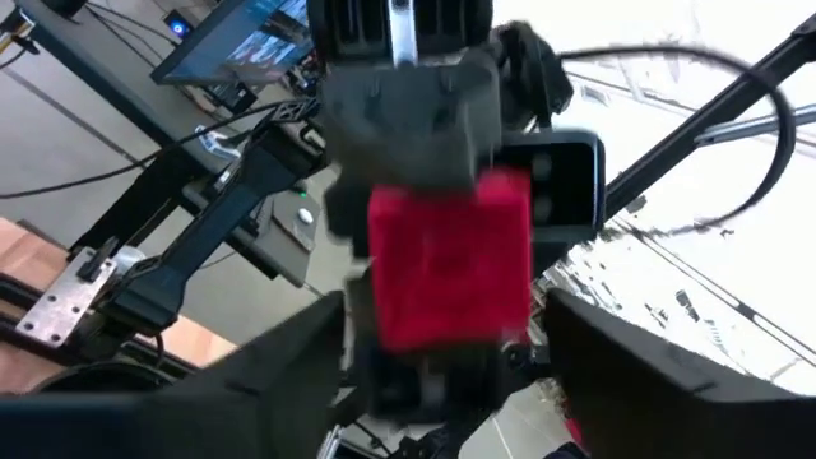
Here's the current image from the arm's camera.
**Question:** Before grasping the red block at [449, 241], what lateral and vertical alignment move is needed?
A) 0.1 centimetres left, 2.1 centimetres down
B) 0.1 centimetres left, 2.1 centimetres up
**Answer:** B

